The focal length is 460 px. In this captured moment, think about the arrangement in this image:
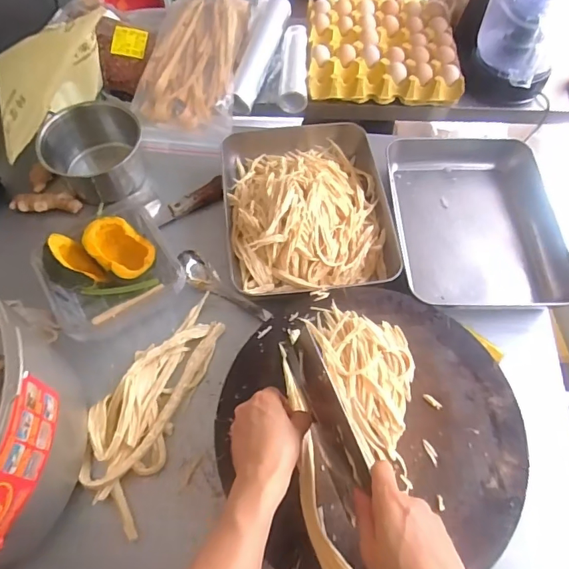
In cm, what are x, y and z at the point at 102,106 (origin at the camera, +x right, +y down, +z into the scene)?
(-27.7, -27.0, 69.2)

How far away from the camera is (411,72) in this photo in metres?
0.873

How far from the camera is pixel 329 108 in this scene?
111.2 centimetres

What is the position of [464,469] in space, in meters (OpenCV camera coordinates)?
(0.198, 0.203, 0.501)

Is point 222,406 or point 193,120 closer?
point 222,406

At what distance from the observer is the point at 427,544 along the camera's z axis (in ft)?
1.133

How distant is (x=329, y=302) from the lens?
0.590 metres

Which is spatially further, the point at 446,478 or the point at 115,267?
the point at 115,267

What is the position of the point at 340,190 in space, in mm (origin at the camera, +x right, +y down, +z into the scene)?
(82, -139, 674)

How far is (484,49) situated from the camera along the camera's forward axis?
0.879 metres

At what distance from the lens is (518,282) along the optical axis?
2.124 feet

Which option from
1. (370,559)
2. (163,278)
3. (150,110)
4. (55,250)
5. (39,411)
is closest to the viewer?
(370,559)

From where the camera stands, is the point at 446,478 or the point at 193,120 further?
the point at 193,120

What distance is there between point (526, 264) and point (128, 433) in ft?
1.941

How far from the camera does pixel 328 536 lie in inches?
18.39

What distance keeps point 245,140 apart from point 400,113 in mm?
451

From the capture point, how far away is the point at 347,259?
64.6 cm

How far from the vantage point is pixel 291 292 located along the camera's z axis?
2.065 ft

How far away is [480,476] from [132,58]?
0.890m

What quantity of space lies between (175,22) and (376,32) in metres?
0.405

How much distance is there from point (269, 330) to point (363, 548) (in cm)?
27.3

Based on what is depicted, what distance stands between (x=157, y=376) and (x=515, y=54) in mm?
831

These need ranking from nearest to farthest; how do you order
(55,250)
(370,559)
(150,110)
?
(370,559) < (55,250) < (150,110)
